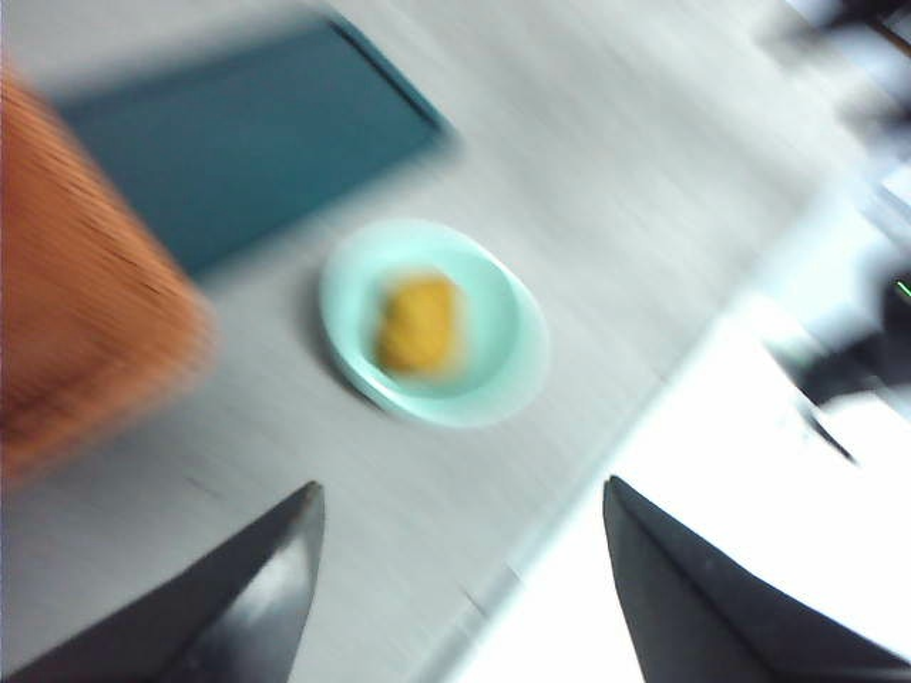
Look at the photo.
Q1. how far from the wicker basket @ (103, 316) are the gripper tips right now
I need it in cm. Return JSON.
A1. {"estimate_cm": 27.8}

